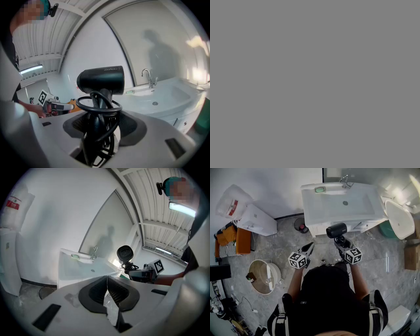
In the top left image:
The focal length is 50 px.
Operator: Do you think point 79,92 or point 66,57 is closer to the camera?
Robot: Point 79,92.
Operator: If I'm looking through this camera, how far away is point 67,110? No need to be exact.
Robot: ~0.17 m.
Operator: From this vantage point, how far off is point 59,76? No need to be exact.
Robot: ~2.59 m.
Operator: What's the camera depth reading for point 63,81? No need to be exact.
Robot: ~2.59 m.
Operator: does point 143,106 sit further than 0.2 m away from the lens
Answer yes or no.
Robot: Yes.
